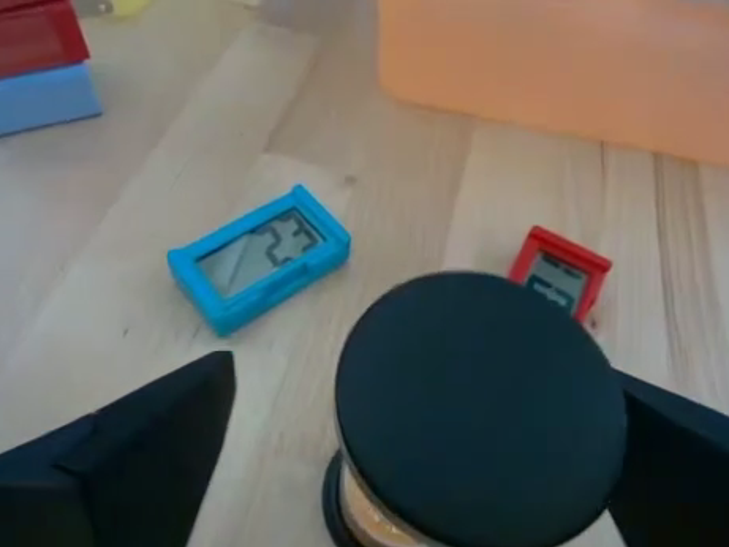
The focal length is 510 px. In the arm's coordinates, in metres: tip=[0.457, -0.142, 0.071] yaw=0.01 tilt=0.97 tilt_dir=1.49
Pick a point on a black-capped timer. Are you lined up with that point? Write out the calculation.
Black-capped timer: pixel (479, 411)
Where the gripper would land if it went straight down: (396, 375)
Offset right in the picture ≈ 0.006 m
Offset up in the picture ≈ -0.018 m
Picture right, in the arm's axes = (cos(yaw), sin(yaw)) = (cos(0.01), sin(0.01)) = (1.000, 0.010)
Picture up, in the arm's axes = (-sin(yaw), cos(yaw)) = (-0.010, 1.000)
Move = offset right × picture right + offset up × picture up = 0.006 × (1.000, 0.010) + (-0.018) × (-0.010, 1.000) = (0.006, -0.018) m
Goal = tip + move = (0.457, -0.142) + (0.006, -0.018) = (0.463, -0.160) m
Length of the move = √(0.006² + (-0.018)²) = 0.019 m
Lined up (within 0.02 m)? 0.019 < 0.02, so yes
